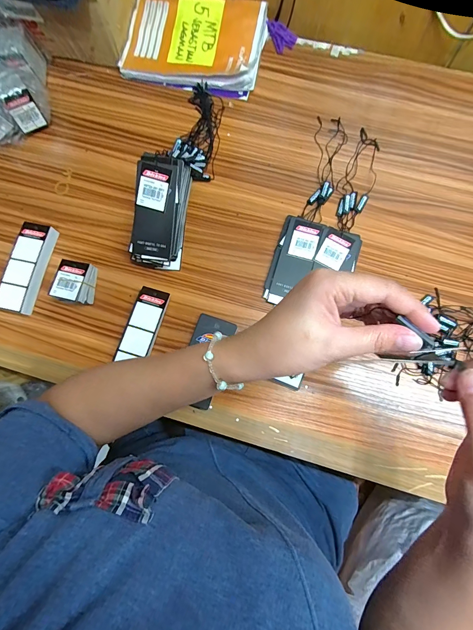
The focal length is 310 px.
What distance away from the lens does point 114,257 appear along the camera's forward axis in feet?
1.419

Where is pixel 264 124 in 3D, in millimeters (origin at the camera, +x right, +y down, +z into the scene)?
(44, -285, 475)

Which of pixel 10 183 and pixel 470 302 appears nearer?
pixel 470 302

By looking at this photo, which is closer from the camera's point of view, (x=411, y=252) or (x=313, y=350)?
(x=313, y=350)

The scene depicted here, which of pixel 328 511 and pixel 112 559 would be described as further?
pixel 328 511

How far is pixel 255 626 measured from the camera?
0.181 meters

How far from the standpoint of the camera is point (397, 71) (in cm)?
48.3

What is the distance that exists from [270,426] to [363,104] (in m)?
0.491

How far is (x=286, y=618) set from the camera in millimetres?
185

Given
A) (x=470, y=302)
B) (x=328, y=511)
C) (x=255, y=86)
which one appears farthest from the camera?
(x=255, y=86)

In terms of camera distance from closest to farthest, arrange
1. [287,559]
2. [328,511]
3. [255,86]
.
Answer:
[287,559] < [328,511] < [255,86]

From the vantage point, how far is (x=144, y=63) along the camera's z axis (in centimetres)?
49.5

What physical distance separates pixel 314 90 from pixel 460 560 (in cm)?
58.4

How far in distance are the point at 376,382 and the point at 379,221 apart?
0.724 feet

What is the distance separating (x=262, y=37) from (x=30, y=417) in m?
0.607

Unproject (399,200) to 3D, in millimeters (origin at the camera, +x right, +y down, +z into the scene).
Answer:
(228, -159, 430)

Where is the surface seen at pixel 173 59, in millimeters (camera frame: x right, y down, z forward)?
(-95, -391, 493)

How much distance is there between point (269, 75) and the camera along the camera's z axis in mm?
492

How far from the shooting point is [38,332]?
0.414 metres

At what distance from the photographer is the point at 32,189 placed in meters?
0.466

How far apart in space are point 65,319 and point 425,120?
23.21 inches

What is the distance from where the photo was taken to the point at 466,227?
0.417m

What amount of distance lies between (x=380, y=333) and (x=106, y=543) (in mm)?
209
